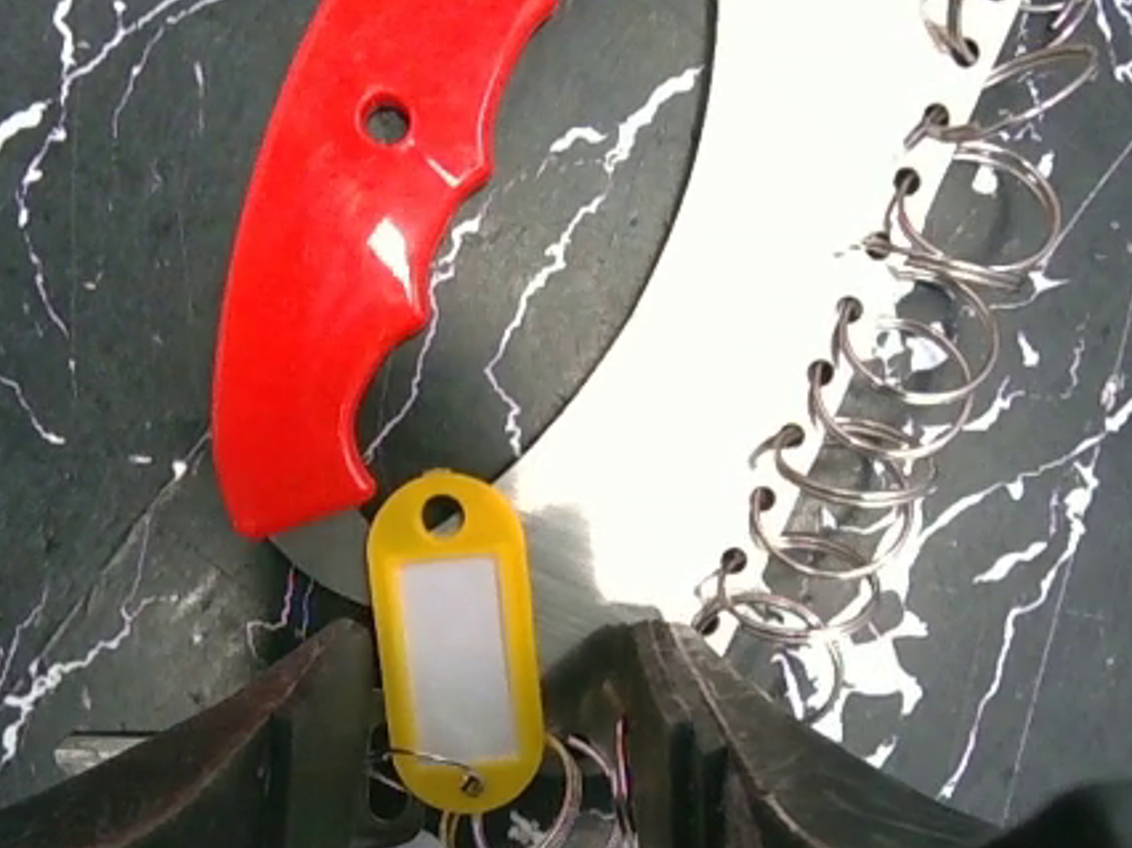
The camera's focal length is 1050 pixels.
vertically in the picture, does the yellow key at (455, 631) go down or up to reach the red key at (368, 219)?
Answer:
Up.
Is the width of the yellow key at (455, 631) larger than 4 centimetres? Answer yes or no.
Answer:
No.
For horizontal centring in the photo, must the red key at (368, 219) travel left or right?
Answer:
Right.
